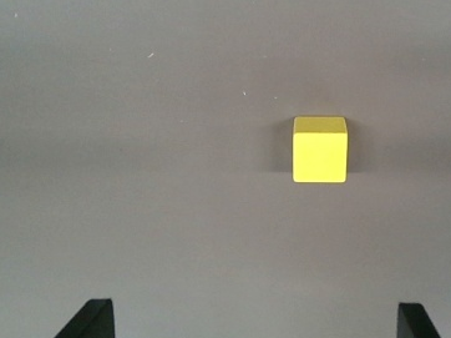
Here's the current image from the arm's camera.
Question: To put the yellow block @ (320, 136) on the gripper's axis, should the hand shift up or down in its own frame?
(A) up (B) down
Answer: A

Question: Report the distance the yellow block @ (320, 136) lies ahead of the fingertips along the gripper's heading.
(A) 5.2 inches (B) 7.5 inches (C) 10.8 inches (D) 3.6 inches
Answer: C

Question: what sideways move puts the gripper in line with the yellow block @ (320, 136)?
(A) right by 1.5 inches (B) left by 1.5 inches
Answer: A

